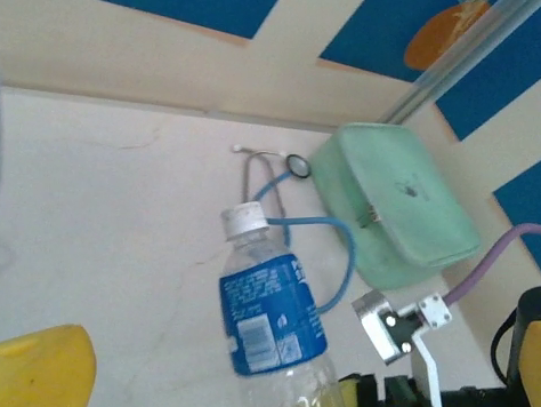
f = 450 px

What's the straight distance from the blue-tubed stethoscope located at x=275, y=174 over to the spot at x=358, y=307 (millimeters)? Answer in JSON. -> {"answer_mm": 394}
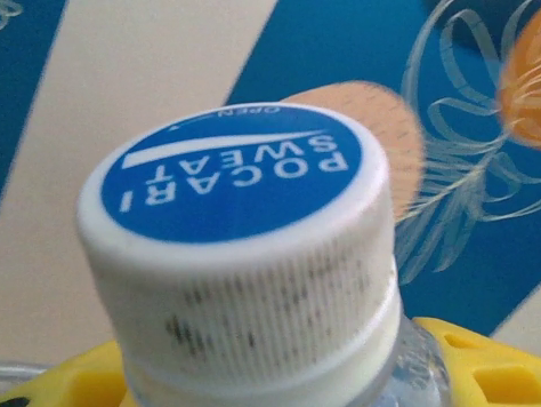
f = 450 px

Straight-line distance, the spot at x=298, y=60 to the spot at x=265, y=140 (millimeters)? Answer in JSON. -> {"answer_mm": 289}
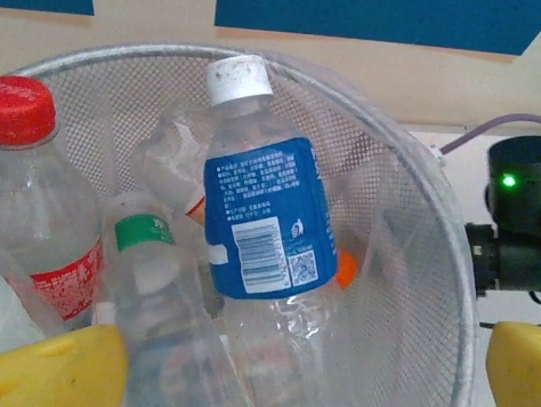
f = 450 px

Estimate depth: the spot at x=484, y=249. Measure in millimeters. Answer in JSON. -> {"answer_mm": 358}
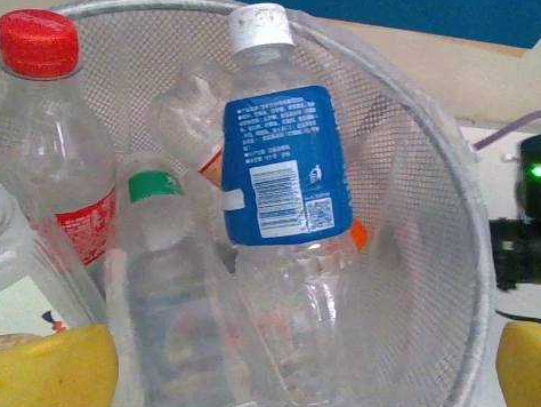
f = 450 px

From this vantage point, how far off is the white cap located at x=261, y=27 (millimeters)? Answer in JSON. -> {"answer_mm": 206}
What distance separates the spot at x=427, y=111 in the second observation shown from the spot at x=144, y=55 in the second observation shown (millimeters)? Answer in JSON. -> {"answer_mm": 231}
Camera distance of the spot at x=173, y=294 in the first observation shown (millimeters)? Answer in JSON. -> {"answer_mm": 495}
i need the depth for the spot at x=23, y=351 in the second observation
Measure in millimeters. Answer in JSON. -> {"answer_mm": 457}
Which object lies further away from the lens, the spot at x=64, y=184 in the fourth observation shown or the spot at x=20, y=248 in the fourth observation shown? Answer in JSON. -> {"answer": "spot at x=64, y=184 in the fourth observation shown"}
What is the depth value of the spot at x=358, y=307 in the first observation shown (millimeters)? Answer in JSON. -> {"answer_mm": 306}
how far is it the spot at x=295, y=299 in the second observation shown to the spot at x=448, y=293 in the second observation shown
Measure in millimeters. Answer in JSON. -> {"answer_mm": 490}
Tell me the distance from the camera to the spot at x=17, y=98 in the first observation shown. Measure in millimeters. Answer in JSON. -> {"answer_mm": 521}
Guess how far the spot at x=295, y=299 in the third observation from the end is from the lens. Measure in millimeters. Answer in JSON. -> {"answer_mm": 49}
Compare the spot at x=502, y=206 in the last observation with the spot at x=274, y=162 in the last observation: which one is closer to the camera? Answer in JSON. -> {"answer": "spot at x=274, y=162 in the last observation"}
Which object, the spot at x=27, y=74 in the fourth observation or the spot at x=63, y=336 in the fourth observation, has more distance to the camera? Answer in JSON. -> {"answer": "spot at x=27, y=74 in the fourth observation"}
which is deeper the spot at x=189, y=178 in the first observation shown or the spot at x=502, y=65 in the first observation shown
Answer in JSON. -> {"answer": "spot at x=502, y=65 in the first observation shown"}
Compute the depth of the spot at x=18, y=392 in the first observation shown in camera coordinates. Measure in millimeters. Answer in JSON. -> {"answer_mm": 76}
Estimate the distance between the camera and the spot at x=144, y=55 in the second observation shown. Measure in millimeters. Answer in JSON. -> {"answer_mm": 322}
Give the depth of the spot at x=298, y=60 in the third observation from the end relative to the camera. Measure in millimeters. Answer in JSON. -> {"answer_mm": 337}
